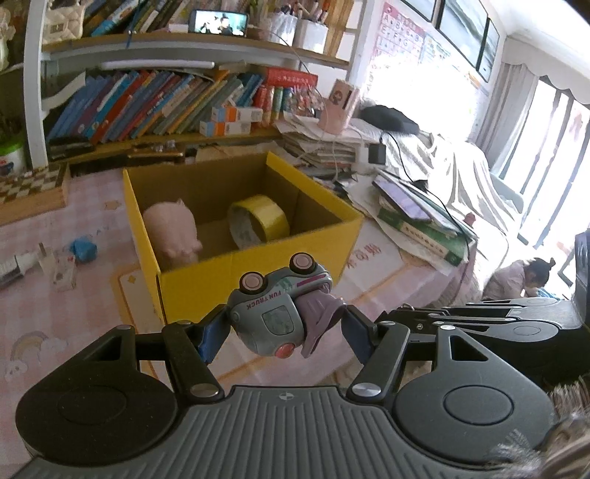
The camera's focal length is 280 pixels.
the yellow tape roll at (258, 221) distance to camera	37.7 centimetres
the spot at (239, 190) depth from viewpoint	45.1 centimetres
dist the spot at (166, 454) to the spot at (155, 178)	37.4 centimetres
distance from the spot at (225, 34) to the grey-blue toy truck at (275, 308)	71.6 centimetres
the yellow tape roll at (258, 221) ↔ the pink pig toy at (173, 230) distance	11.7 centimetres
the spot at (239, 190) to the spot at (238, 38) dist	46.6 centimetres
